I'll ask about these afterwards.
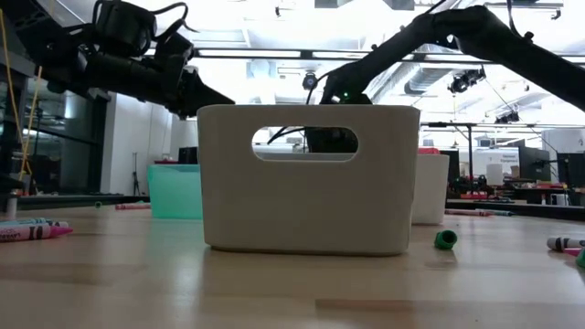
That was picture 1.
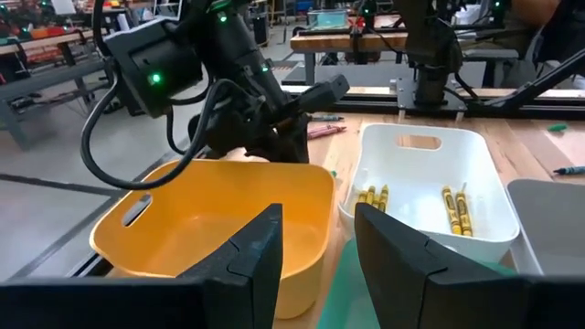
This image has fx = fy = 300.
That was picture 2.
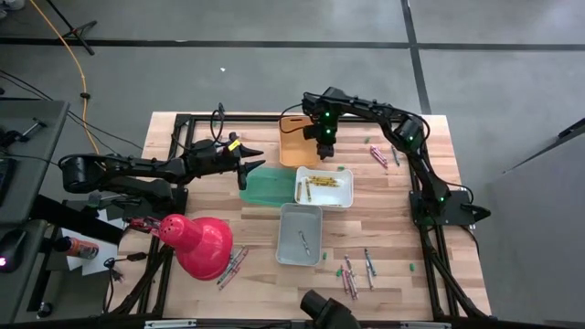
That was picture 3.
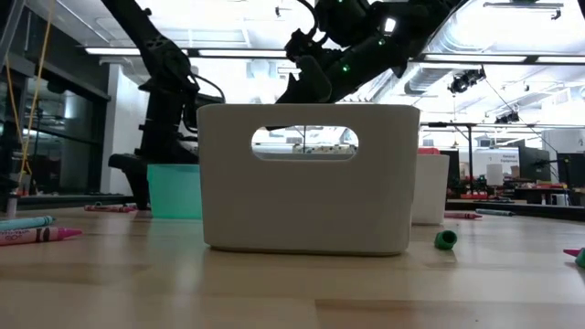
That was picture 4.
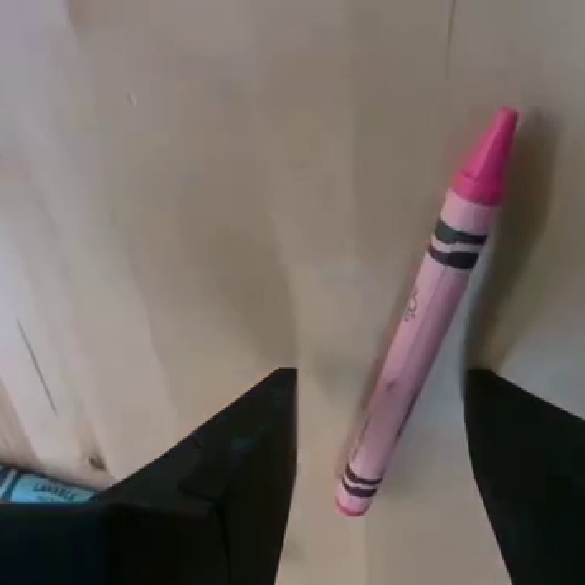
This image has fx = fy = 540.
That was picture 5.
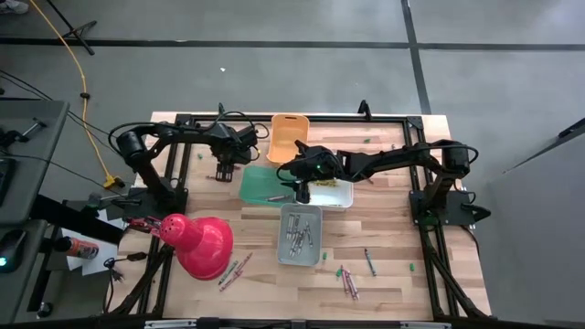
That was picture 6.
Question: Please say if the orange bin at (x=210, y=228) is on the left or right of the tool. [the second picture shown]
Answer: For the orange bin at (x=210, y=228), it's left.

